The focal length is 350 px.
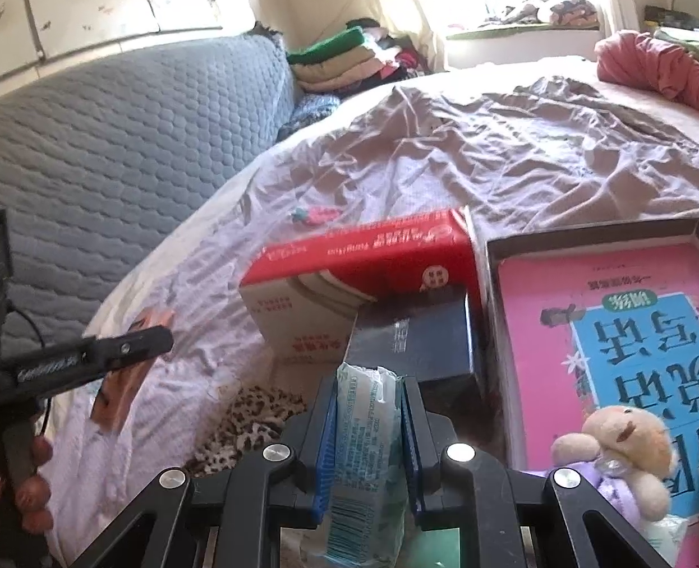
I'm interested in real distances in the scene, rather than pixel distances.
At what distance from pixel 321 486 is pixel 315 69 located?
198.1cm

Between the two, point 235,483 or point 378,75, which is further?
point 378,75

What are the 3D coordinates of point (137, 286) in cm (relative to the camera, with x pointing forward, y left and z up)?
(53.3, 37.7, -0.2)

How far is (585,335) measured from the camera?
0.643 feet

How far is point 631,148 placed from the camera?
0.37m

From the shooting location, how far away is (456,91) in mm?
974

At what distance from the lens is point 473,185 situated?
1.418ft

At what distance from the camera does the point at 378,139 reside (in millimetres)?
616

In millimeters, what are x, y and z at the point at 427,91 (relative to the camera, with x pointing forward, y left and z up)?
(706, -174, 451)

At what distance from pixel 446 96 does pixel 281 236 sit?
559 mm

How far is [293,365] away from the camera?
286 millimetres

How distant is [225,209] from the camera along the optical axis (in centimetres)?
70.7

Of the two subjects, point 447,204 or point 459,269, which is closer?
point 459,269

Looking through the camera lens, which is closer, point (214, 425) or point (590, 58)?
point (214, 425)

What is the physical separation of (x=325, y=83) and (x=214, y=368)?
5.813 ft

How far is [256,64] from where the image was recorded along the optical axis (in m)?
1.31

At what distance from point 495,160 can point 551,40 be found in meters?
2.72
